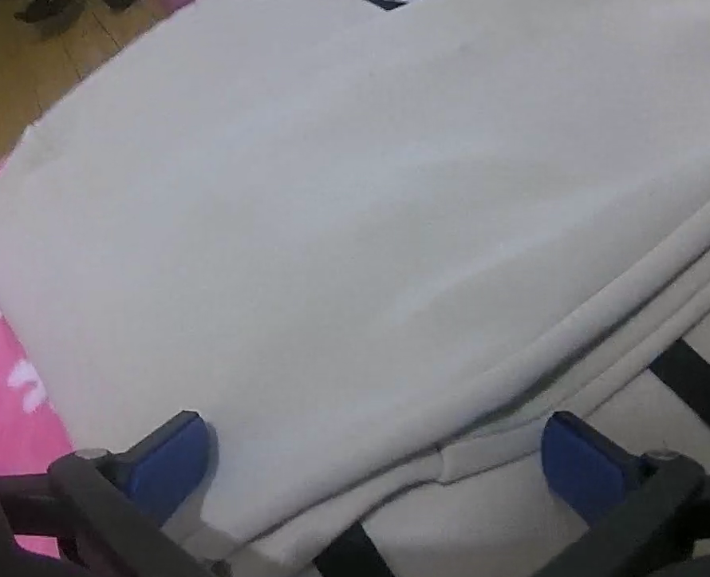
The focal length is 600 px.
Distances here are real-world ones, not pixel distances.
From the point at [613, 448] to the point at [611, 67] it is 16.8 cm.
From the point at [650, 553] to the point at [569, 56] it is 20.9 cm.
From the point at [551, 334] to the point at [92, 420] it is 13.3 cm.
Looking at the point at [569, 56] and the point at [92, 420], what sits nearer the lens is the point at [92, 420].
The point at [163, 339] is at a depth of 17.4 cm.
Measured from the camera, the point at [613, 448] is 11.4 cm away.
